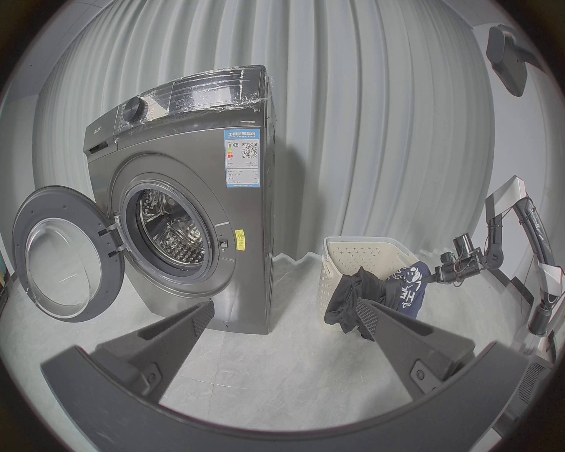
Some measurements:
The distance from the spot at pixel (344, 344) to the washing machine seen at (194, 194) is 0.755 m.
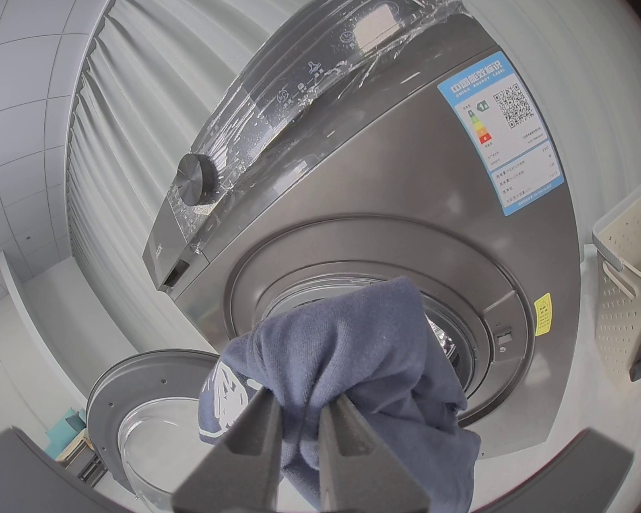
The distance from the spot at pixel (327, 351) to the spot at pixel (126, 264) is 2.196 m.
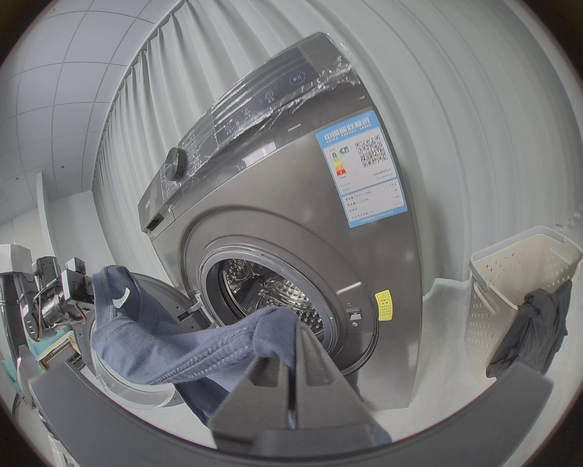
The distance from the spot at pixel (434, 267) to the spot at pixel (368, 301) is 0.719 m.
